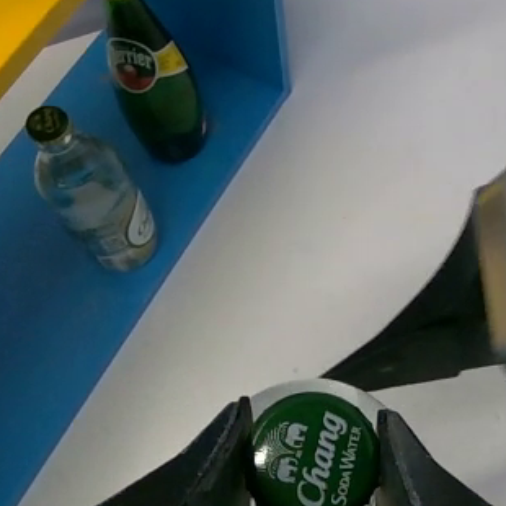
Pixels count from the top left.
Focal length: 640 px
- I'm about to grab the soda bottle at (80,177). How wide is it? [millimeters] Roughly is fine.
- 56 millimeters
- distance from camera to the soda bottle at (80,177)? [millimeters] Roughly is fine.
- Roughly 440 millimeters from the viewpoint.
- Between the soda bottle at (80,177) and the dark green bottle at (157,92), how far is it? [millimeters] Roughly is fine.
- Best guess: 110 millimeters.
